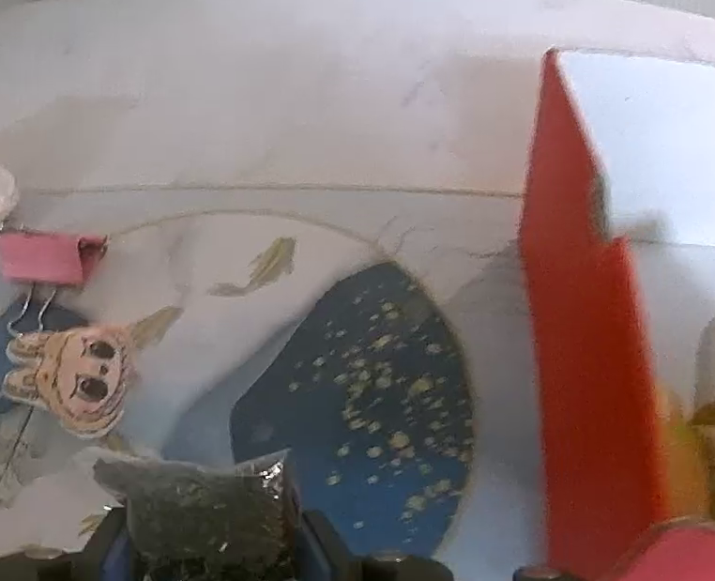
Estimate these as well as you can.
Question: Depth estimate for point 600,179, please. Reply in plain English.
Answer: From the look of it, point 600,179 is 8.9 inches from the camera.

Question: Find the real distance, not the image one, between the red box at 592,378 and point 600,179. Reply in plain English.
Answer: Going straight from the red box at 592,378 to point 600,179 covers 2.6 inches.

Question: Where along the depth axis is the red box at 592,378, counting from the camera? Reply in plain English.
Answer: Measured from the camera, the red box at 592,378 is 8.6 inches away.

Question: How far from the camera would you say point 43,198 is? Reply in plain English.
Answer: From the lens, point 43,198 is about 15.9 inches away.

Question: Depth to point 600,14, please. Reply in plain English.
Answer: Along the camera's viewing axis, point 600,14 is 21.3 inches out.

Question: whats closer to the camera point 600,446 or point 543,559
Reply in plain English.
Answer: Comparing point 600,446 with point 543,559, the nearer to the camera is point 600,446.

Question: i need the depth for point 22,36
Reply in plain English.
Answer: Point 22,36 appears at a camera distance of 22.5 inches.

